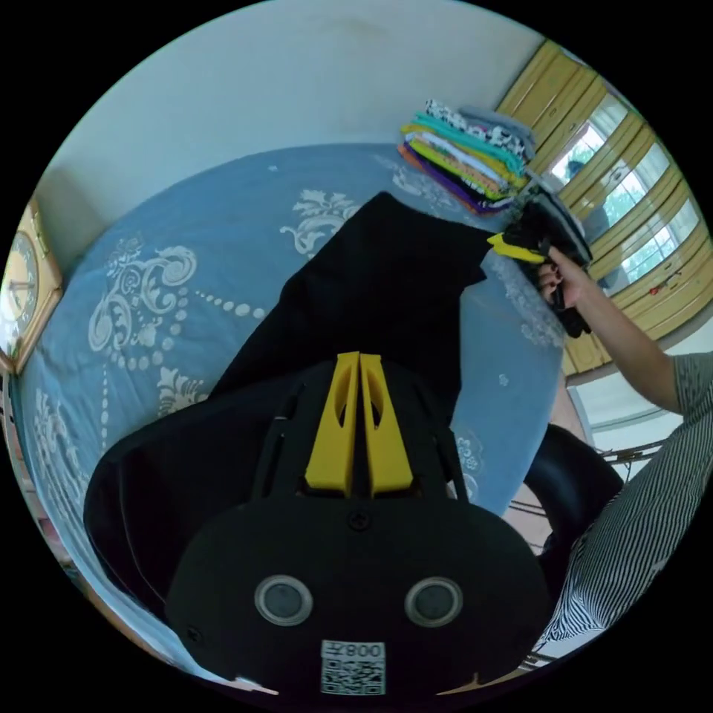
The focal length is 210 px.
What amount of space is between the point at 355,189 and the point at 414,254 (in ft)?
1.004

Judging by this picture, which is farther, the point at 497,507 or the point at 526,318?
the point at 526,318

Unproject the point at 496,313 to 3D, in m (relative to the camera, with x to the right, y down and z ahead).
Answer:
(0.363, -0.129, 0.477)

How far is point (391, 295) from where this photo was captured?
0.398 m

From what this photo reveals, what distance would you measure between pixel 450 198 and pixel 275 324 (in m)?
0.866

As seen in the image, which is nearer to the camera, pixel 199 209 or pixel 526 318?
pixel 199 209

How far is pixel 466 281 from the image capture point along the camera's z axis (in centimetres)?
48.1

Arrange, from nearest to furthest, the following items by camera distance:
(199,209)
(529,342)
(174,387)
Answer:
(174,387), (199,209), (529,342)

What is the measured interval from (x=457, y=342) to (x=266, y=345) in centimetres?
36.5

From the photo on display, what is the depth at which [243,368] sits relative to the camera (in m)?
0.289

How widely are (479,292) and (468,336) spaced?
160 mm

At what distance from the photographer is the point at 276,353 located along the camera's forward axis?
31.0 cm

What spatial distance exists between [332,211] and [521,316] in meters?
0.614

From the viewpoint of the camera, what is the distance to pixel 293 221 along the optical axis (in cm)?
40.5

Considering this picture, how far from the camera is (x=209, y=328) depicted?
295 millimetres

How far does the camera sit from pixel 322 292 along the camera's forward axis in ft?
1.173

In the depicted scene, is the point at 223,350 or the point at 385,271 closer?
the point at 223,350

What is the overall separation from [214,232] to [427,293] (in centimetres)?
49.8

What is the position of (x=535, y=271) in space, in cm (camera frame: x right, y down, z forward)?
(65.0, -33.6, 56.2)

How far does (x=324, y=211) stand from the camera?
0.439m

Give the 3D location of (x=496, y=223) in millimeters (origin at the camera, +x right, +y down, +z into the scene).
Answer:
(625, -636, 705)

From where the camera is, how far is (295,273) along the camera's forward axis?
1.194 ft

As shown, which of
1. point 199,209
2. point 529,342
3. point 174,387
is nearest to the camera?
point 174,387
